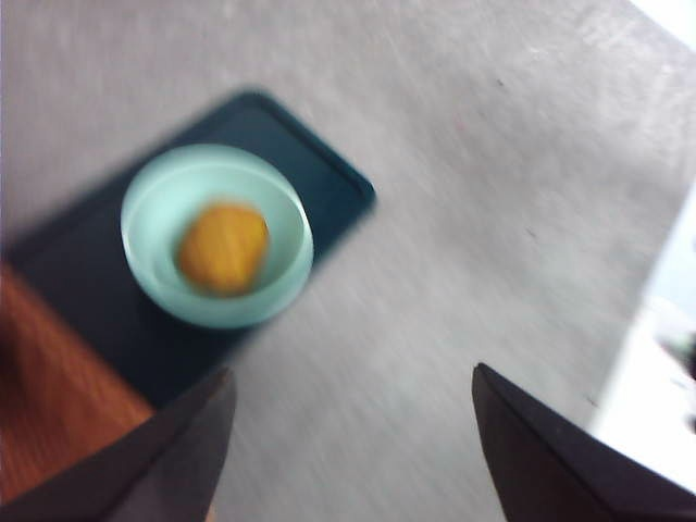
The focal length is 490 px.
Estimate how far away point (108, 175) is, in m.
0.39
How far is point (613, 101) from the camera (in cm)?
63.1
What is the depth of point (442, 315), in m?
0.42
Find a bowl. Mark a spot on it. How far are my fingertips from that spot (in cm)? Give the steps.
Where the fingertips would meet: pixel (360, 380), depth ≈ 12.3 cm
Bowl: pixel (194, 176), depth ≈ 37.0 cm
Forward = object depth − fingertip depth = 37.0 − 12.3 = 24.7 cm
Right of the fingertips ≈ -12.2 cm
Down from the fingertips ≈ -9.3 cm
Distance = √(forward² + right² + down²) = √(24.7² + (-12.2)² + (-9.3)²) = 29.1 cm
